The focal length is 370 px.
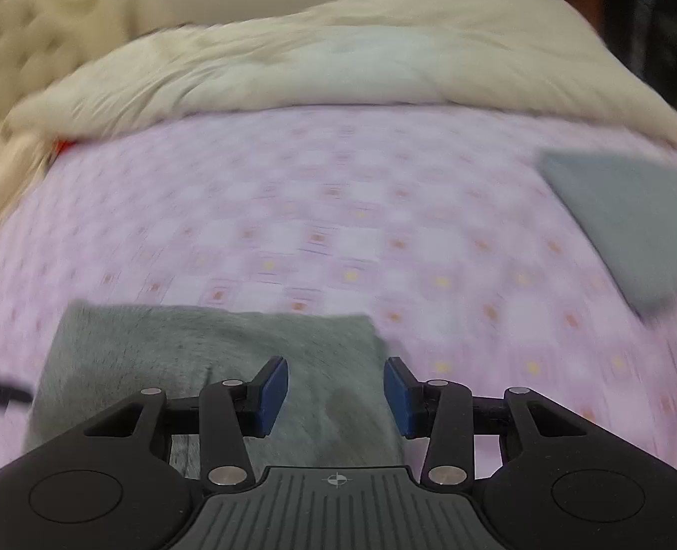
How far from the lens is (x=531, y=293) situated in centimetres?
25.1

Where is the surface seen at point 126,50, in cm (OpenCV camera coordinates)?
(-69.4, -74.9, 91.5)

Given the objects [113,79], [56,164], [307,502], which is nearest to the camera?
[307,502]

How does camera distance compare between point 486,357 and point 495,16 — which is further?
point 495,16

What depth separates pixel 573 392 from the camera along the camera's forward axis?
19.4 cm

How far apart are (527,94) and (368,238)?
412 mm

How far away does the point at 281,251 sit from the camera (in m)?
0.325

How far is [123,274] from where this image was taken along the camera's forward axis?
334mm

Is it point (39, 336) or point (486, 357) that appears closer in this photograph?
point (486, 357)

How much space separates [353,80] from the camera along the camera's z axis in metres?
0.550

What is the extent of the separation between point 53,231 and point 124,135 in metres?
0.338

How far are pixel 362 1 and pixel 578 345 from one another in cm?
102.6

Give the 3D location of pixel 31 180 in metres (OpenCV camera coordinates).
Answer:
(-0.695, -0.223, 0.611)

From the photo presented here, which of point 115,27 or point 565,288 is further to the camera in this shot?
point 115,27

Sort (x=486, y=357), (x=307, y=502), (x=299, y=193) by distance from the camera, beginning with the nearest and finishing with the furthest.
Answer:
(x=307, y=502), (x=486, y=357), (x=299, y=193)

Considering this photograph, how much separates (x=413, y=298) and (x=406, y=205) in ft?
0.388

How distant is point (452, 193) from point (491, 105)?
0.917 ft

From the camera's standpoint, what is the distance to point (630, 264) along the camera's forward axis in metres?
0.248

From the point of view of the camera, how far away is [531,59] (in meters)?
0.504

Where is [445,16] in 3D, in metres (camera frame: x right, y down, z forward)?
(0.257, -0.622, 0.707)

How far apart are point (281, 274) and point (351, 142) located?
0.239m

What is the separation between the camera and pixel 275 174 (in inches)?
16.76

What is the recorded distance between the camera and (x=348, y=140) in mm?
466
